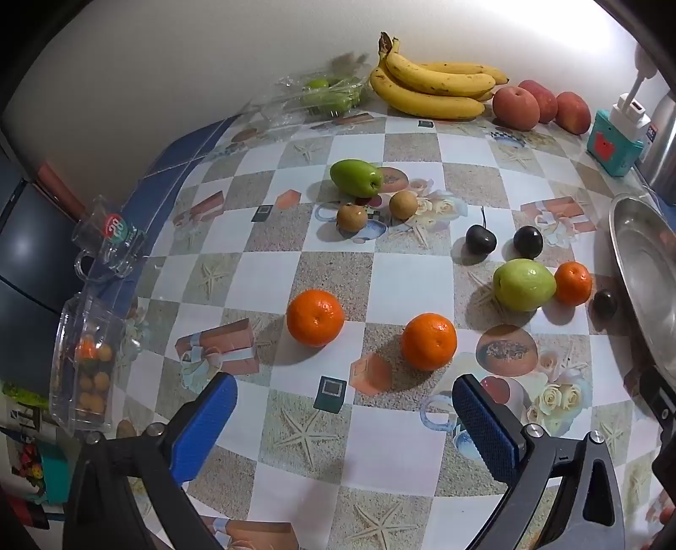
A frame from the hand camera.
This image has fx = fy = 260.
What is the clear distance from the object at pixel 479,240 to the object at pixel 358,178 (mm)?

90mm.

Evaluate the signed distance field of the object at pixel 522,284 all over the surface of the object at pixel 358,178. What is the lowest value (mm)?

128mm.

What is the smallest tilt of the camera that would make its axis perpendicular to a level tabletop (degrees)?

31°.

